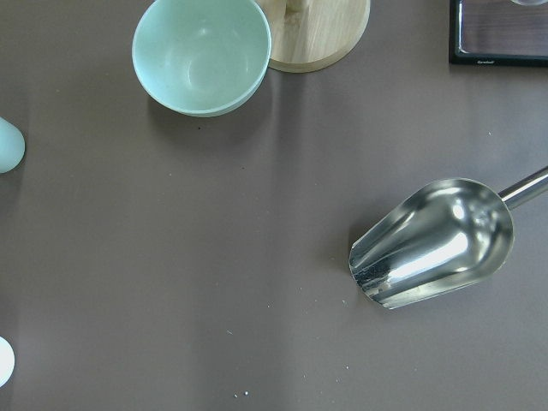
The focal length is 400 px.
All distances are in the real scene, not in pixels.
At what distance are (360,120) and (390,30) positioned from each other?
0.10 metres

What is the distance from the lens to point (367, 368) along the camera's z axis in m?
0.38

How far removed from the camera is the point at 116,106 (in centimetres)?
43.6

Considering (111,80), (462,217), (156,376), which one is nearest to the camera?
(462,217)

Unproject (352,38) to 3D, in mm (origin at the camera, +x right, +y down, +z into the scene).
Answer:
(81, -174, 416)

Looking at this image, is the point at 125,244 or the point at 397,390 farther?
the point at 125,244

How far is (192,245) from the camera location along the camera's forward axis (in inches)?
16.19

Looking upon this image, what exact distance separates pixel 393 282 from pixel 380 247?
1.37 inches

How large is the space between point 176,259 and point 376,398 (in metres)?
0.24

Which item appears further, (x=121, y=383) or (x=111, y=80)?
(x=111, y=80)

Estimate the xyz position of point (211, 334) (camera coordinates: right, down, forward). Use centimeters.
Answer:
(-6.4, 13.1, 39.9)

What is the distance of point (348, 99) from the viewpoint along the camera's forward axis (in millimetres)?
417

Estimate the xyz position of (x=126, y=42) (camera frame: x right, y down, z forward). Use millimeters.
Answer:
(-167, -182, 444)

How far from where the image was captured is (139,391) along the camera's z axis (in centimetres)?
39.7

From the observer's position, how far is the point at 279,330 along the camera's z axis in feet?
1.29

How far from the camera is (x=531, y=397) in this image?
1.211 feet

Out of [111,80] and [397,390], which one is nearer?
[397,390]

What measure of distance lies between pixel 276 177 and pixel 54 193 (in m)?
0.24

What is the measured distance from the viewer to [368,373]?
0.38 metres

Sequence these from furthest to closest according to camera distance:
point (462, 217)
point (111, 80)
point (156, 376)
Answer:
point (111, 80), point (156, 376), point (462, 217)

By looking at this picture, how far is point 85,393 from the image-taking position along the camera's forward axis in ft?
1.31

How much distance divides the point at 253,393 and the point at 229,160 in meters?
0.24

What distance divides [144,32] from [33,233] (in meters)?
0.24
